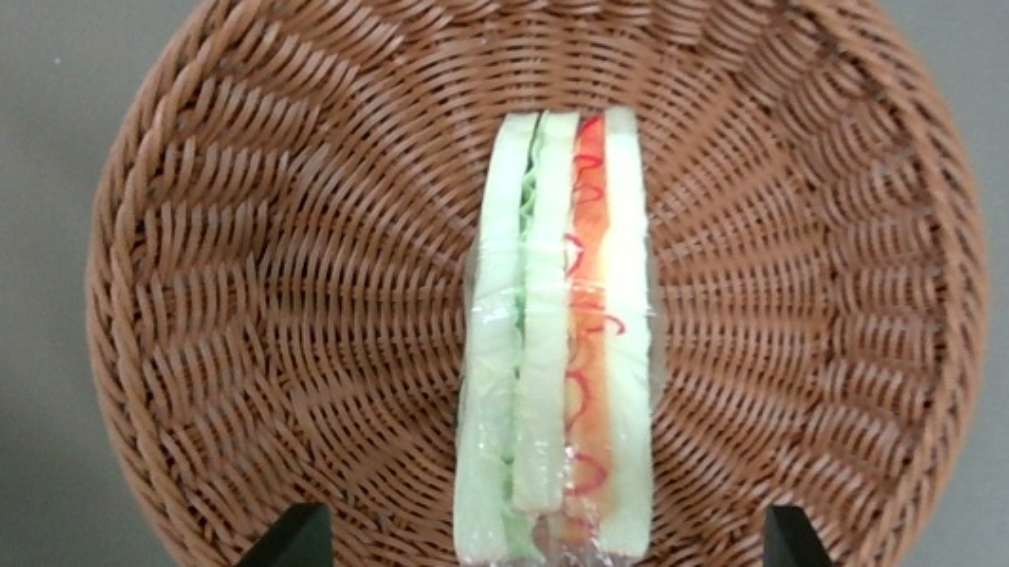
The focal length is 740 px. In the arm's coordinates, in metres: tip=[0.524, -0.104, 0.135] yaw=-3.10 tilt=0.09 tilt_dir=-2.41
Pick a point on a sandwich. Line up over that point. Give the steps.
Sandwich: pixel (560, 363)
Spot straight below the gripper: (553, 496)
Gap right in the picture ≈ 0.002 m
Gap up in the picture ≈ 0.027 m
Picture right, in the arm's axes = (cos(yaw), sin(yaw)) = (cos(-3.10), sin(-3.10)) = (-0.999, -0.042)
Picture up, in the arm's axes = (-sin(yaw), cos(yaw)) = (0.042, -0.999)
Move = gap right × picture right + gap up × picture up = 0.002 × (-0.999, -0.042) + 0.027 × (0.042, -0.999) = (-0.001, -0.027) m
Goal = tip + move = (0.524, -0.104) + (-0.001, -0.027) = (0.523, -0.131) m
Length of the move = √((-0.001)² + (-0.027)²) = 0.027 m
Lined up to begin with (within 0.02 m)? 0.027 ≥ 0.02, so no
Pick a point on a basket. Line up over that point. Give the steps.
Basket: pixel (245, 292)
Spot straight below the gripper: (553, 496)
Gap right in the picture ≈ -0.114 m
Gap up in the picture ≈ 0.037 m
Picture right, in the arm's axes = (cos(yaw), sin(yaw)) = (cos(-3.10), sin(-3.10)) = (-0.999, -0.042)
Picture up, in the arm's axes = (-sin(yaw), cos(yaw)) = (0.042, -0.999)
Move = gap right × picture right + gap up × picture up = -0.114 × (-0.999, -0.042) + 0.037 × (0.042, -0.999) = (0.115, -0.032) m
Goal = tip + move = (0.524, -0.104) + (0.115, -0.032) = (0.639, -0.136) m
Length of the move = √(0.115² + (-0.032)²) = 0.119 m
Lined up to begin with (within 0.02 m)? 0.119 ≥ 0.02, so no
